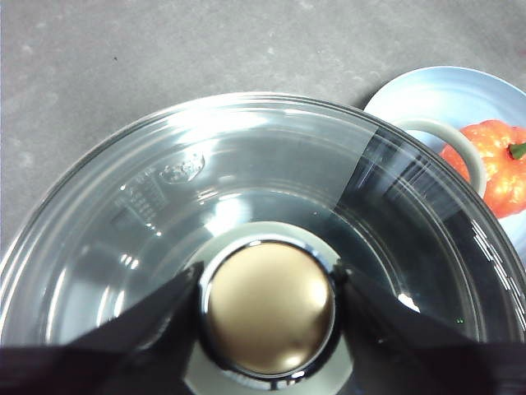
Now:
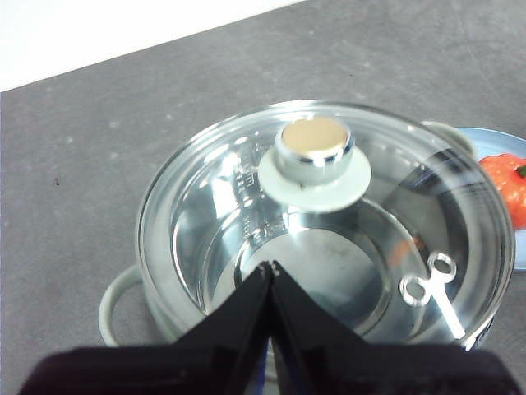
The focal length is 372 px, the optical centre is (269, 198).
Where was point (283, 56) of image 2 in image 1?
out of view
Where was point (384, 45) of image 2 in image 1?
out of view
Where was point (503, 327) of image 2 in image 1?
hidden
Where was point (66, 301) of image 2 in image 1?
out of view
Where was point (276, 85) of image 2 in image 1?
out of view
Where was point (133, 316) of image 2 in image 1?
hidden
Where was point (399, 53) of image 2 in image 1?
out of view
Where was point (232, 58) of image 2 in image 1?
out of view
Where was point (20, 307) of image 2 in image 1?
out of view
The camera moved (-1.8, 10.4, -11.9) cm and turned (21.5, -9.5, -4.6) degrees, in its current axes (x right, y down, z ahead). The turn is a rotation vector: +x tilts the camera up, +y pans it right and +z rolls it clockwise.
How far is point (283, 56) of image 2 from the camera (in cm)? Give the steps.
Same point in image 1: out of view, so can't triangulate
Estimated depth ≈ 64.8 cm
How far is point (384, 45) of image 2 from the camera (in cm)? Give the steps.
Same point in image 1: out of view, so can't triangulate
Estimated depth ≈ 64.7 cm
